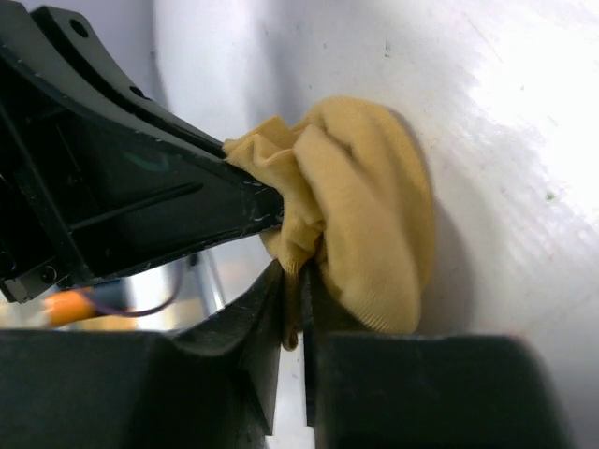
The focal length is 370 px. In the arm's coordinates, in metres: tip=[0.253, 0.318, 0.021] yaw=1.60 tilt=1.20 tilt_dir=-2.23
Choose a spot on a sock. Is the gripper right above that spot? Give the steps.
Sock: at (374, 215)
Where the gripper would land: (317, 264)
Error right in the image ≈ 0.052 m
Error up in the image ≈ 0.032 m
Image right, in the arm's axes = (cos(yaw), sin(yaw)) = (cos(1.60), sin(1.60)) = (-0.029, 1.000)
Image up, in the arm's axes = (-sin(yaw), cos(yaw)) = (-1.000, -0.029)
Move = error right * image right + error up * image up = 0.052 * (-0.029, 1.000) + 0.032 * (-1.000, -0.029) = (-0.034, 0.051) m
New position = tip + move = (0.253, 0.318) + (-0.034, 0.051) = (0.219, 0.369) m
Length of the move = sqrt((-0.034)^2 + 0.051^2) = 0.061 m
Lined up (within 0.02 m)? 0.061 >= 0.02, so no
